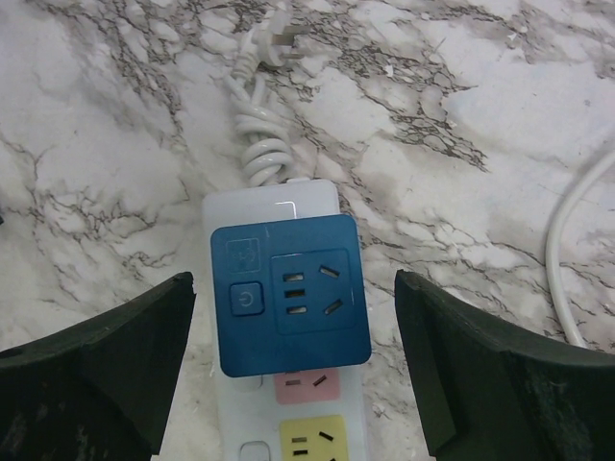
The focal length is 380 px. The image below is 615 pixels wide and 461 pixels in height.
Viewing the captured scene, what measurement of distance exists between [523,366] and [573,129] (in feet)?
0.790

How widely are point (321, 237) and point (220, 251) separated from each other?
0.040 metres

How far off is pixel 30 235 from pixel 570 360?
0.296m

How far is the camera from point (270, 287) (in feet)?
0.482

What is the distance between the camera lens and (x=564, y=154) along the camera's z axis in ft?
0.785

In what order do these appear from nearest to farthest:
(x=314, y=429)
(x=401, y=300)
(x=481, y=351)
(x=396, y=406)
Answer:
(x=481, y=351) < (x=401, y=300) < (x=314, y=429) < (x=396, y=406)

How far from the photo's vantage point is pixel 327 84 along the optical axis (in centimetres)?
25.3

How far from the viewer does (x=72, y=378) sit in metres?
0.073

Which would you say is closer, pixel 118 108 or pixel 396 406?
pixel 396 406

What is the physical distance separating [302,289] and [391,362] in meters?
0.111

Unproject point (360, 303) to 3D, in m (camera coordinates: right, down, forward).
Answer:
(0.019, 0.027, 0.146)

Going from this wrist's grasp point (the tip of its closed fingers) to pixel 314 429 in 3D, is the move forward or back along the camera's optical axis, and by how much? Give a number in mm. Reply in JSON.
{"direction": "forward", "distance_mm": 46}

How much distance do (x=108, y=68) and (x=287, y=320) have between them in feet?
0.758

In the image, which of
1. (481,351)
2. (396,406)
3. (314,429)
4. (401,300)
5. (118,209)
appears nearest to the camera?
(481,351)

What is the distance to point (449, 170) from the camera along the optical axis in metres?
0.241

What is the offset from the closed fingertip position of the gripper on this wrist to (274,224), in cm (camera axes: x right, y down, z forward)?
(-0.9, -2.3, 0.1)

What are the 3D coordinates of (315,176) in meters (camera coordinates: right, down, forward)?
(0.003, -0.037, 0.244)

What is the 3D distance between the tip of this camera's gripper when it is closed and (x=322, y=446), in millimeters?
102

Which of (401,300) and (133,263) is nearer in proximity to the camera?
(401,300)

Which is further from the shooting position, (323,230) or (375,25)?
(375,25)

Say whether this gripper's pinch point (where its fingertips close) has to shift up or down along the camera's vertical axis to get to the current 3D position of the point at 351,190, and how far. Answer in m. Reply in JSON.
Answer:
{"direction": "up", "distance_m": 0.047}

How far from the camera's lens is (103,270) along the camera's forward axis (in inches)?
9.53

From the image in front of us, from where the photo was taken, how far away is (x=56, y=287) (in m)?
0.242

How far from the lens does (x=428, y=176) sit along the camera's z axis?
241 millimetres

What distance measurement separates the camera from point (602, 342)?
22.3cm

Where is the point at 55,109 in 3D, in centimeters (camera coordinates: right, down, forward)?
(-17.8, -8.6, 25.9)

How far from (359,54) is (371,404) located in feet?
0.743
